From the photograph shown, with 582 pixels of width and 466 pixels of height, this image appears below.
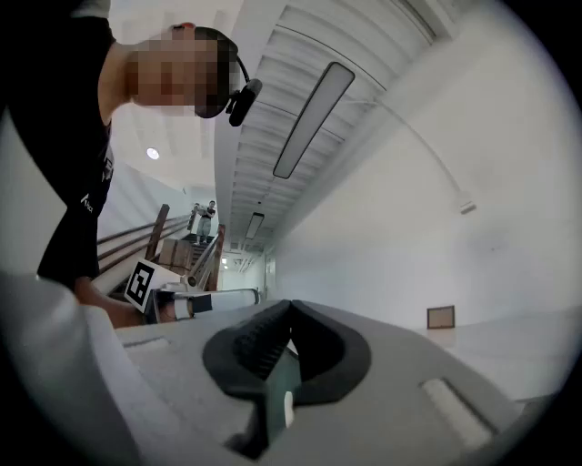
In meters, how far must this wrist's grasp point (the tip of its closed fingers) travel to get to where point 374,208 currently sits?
1.24

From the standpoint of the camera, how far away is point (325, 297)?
150.9 cm

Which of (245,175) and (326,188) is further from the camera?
(245,175)

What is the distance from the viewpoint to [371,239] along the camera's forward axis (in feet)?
3.50

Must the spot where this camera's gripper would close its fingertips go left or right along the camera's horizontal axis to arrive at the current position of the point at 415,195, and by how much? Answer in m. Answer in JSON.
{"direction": "right", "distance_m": 0.868}

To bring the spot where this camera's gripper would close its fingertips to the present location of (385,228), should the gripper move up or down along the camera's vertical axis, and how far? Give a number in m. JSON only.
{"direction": "up", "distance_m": 0.082}

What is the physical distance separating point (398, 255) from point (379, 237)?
0.22m

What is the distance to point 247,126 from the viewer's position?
4.578ft

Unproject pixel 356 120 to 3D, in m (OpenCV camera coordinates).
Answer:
(0.794, -1.367, 1.291)

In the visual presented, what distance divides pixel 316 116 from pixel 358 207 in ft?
3.04

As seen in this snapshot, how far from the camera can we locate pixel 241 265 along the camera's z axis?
539.2cm

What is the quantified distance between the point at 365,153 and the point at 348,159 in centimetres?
25.6

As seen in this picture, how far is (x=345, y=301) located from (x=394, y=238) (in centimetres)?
75.5

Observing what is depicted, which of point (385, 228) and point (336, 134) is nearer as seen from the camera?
point (385, 228)

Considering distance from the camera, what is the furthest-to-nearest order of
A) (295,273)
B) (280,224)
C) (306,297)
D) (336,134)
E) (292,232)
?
(280,224) > (292,232) > (295,273) > (306,297) > (336,134)

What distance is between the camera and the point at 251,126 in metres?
1.39

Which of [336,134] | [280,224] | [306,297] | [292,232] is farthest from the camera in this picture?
[280,224]

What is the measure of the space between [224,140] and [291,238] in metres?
2.04

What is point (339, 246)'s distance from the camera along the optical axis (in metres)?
1.43

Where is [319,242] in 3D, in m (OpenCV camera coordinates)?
(0.376, 0.135, 1.811)

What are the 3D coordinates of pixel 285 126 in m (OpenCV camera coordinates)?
(-0.082, -1.306, 1.420)

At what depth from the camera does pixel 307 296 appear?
6.095ft

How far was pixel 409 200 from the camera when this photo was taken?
78.1 cm

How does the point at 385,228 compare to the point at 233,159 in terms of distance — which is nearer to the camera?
the point at 385,228

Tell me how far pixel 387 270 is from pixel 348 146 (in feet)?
4.83

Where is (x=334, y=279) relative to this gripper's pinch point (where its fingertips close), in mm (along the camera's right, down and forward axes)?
(474, 468, 1314)

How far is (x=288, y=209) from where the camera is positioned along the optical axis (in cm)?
316.8
